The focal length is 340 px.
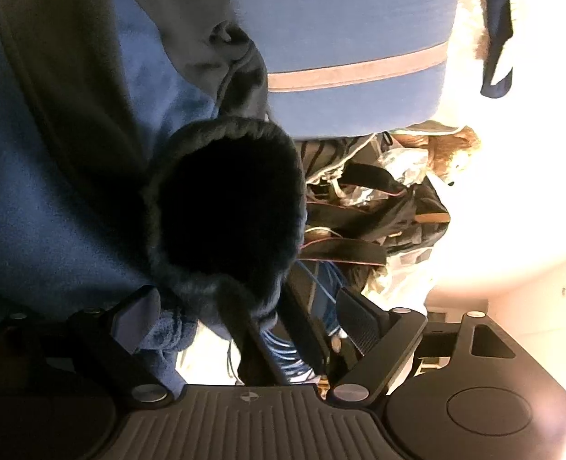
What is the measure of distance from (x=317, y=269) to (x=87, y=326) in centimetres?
62.5

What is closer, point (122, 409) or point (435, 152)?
point (122, 409)

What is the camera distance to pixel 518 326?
224.7 centimetres

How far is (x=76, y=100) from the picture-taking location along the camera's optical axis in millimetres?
147

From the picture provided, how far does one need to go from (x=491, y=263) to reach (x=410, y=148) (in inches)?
75.89

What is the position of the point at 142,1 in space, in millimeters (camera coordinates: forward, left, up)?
(183, 97, 164)

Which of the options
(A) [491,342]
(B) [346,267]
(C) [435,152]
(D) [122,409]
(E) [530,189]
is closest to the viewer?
(D) [122,409]

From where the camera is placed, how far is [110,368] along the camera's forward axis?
0.065m

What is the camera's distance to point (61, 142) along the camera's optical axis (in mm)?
147

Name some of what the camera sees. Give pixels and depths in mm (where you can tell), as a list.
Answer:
- striped cushions (344,23): 360 mm
- dark cloth (504,1)
- blue fleece garment (0,183): 113 mm

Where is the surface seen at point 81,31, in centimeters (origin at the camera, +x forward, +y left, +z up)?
(13.0, 10.5, 10.5)

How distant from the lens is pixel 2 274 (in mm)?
122

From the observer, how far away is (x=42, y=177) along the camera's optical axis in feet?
0.456

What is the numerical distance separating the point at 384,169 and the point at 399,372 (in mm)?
624

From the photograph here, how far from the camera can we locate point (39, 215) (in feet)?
0.455

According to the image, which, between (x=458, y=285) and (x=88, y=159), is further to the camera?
(x=458, y=285)

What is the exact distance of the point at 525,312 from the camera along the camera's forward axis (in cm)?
218.2
